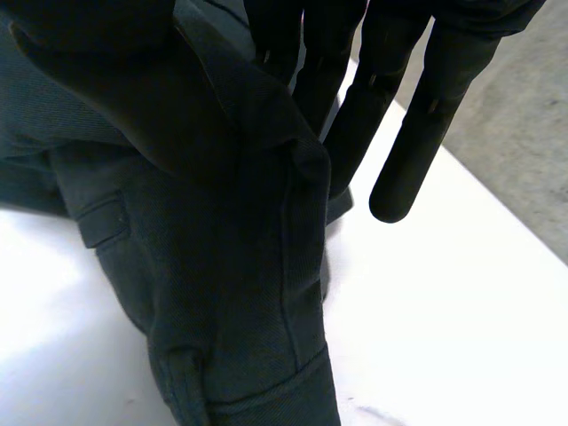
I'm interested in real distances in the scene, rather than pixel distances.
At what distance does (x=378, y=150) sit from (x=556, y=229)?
1.070ft

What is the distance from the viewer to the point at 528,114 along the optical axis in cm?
54.1

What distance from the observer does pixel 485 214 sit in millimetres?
507

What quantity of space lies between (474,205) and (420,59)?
29.6cm

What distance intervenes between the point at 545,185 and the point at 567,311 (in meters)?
0.21

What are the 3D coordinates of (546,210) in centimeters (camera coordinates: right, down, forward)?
(41.8, 0.1, 54.6)

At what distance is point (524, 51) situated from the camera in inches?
20.88

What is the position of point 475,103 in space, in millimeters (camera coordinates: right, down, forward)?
(330, -181, 588)

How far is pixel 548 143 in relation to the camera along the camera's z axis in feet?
1.74

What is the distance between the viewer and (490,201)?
0.55 meters

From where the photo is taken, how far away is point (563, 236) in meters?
0.54

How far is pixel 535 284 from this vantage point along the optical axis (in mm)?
438

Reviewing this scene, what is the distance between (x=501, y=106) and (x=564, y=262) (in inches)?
10.48

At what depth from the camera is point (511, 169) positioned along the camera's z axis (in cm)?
56.8

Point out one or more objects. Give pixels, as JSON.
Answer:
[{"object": "cloth", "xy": [222, 293]}]
